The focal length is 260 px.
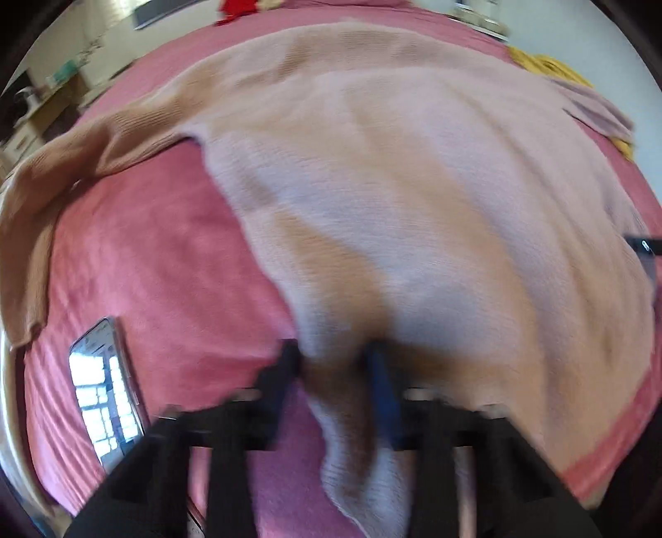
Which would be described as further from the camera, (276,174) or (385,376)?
(276,174)

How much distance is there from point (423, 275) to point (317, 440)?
93mm

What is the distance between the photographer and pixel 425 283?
0.111 m

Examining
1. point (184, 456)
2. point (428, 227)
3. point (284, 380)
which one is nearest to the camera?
point (184, 456)

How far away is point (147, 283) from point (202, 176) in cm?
8.9

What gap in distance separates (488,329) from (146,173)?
0.919ft

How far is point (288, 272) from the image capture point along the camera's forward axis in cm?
11.8

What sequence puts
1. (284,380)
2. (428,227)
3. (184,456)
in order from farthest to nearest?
1. (428,227)
2. (284,380)
3. (184,456)

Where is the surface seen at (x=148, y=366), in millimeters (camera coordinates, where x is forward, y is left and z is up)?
(119, 111, -53)

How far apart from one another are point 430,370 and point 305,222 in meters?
0.096

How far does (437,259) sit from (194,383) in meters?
0.140

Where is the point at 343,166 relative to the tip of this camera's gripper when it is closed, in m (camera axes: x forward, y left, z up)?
(0.003, -0.007, 0.098)

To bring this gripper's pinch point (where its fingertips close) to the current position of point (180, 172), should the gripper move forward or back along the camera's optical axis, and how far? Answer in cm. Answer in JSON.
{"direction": "forward", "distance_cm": 3.9}

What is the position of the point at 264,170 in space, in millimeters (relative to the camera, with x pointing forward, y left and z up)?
(139, 40, 65)

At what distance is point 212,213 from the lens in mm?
154

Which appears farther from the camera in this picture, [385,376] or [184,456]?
[385,376]

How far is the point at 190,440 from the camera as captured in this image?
0.200 feet

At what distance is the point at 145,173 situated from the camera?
17.4 cm

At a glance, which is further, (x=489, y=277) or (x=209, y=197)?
(x=209, y=197)

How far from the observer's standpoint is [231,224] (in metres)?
0.150

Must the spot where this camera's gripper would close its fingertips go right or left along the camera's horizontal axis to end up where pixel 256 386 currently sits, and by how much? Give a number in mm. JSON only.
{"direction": "left", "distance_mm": 26}

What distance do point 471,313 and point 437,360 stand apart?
0.086ft

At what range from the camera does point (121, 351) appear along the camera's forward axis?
12.1 centimetres

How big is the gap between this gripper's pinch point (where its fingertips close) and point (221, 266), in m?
0.078

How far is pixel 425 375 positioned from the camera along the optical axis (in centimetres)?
10.7

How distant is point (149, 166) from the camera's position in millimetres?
177

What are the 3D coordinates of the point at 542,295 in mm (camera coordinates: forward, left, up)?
(104, -115, -8)
